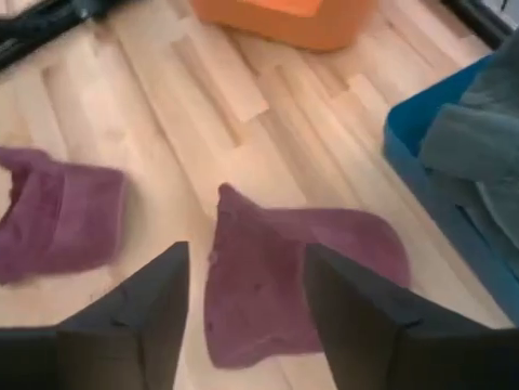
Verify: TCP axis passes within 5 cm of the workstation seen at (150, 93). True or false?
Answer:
false
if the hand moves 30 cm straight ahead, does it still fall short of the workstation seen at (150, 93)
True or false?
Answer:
true
